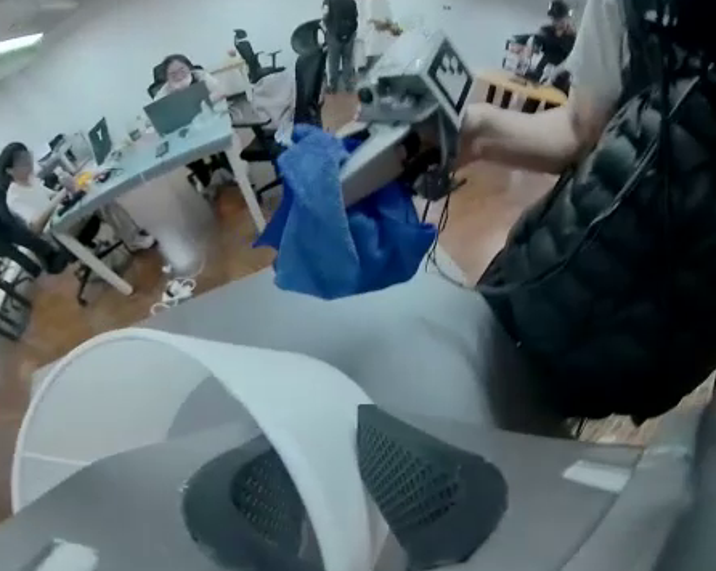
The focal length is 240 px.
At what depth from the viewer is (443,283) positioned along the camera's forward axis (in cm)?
50.4

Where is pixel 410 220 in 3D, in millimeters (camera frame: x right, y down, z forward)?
(49, -60, 220)

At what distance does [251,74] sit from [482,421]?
4404 millimetres

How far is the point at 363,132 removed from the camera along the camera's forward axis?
21.2 cm

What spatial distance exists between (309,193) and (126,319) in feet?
6.208

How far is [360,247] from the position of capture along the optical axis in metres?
0.212

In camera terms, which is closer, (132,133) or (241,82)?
(132,133)

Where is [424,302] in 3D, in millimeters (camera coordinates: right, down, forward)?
(133, 34, 480)

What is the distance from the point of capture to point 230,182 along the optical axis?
6.416ft

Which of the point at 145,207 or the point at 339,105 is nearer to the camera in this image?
the point at 145,207

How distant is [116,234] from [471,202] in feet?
9.401

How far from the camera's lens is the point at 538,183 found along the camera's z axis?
2.008 m

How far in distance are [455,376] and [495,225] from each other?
5.452ft

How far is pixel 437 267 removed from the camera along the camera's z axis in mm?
525

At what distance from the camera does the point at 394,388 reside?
1.290ft

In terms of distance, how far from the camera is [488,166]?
2097mm

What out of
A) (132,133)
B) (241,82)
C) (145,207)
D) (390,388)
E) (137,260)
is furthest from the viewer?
(241,82)

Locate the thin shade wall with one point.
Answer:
(211, 377)
